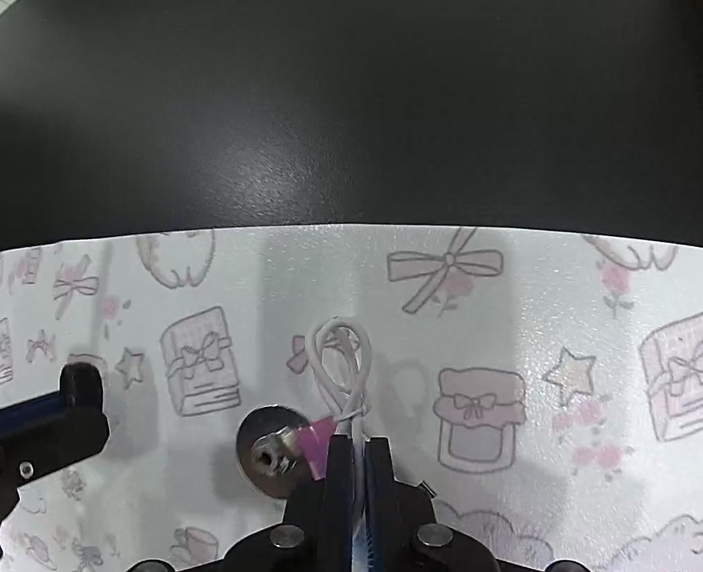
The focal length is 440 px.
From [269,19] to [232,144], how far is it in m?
0.065

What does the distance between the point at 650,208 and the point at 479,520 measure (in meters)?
0.115

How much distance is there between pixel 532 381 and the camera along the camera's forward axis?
4.91 inches

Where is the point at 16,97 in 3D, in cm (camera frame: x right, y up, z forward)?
(-26.0, 16.1, 24.6)

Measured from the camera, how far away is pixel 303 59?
161mm

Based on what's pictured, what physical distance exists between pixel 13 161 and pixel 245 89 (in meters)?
0.202

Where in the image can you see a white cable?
(342, 353)

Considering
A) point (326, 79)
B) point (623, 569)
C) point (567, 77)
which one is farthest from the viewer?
point (326, 79)

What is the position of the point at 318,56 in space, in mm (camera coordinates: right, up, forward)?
(-13, 93, 159)

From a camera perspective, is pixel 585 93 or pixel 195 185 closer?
pixel 585 93

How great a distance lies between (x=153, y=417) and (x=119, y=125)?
14.8 centimetres

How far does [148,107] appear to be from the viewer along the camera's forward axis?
0.613ft

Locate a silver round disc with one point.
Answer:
(269, 459)

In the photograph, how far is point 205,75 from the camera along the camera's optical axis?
0.581 feet

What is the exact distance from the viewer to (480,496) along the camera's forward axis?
0.122 metres

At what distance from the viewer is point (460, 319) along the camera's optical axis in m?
0.133

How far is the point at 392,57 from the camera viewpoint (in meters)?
0.148

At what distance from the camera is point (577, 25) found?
0.126 meters

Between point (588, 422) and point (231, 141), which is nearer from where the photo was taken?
point (588, 422)
